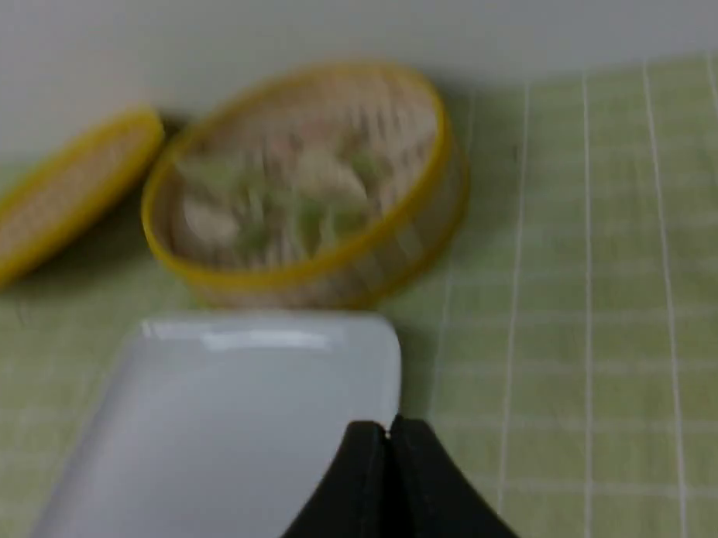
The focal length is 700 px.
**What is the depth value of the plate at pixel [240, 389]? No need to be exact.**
That's 51 centimeters.

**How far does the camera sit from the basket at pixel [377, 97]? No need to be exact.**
That's 62 centimeters.

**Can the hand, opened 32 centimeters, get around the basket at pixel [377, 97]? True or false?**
True

